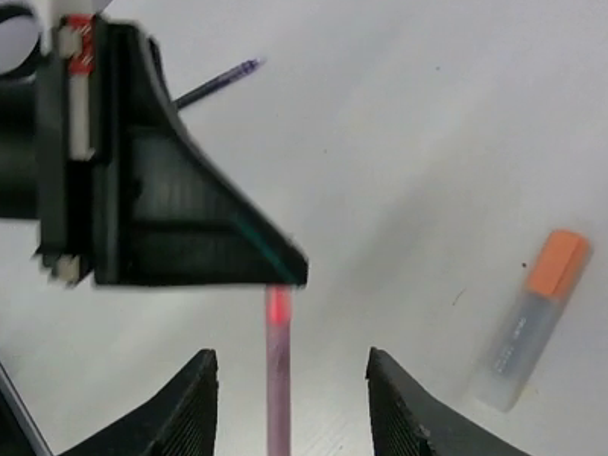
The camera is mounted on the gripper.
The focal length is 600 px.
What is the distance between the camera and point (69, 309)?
20.4 inches
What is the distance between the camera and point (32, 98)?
8.6 inches
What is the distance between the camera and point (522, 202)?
15.6 inches
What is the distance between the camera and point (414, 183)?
17.1 inches
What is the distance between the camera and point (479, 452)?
3.3 inches
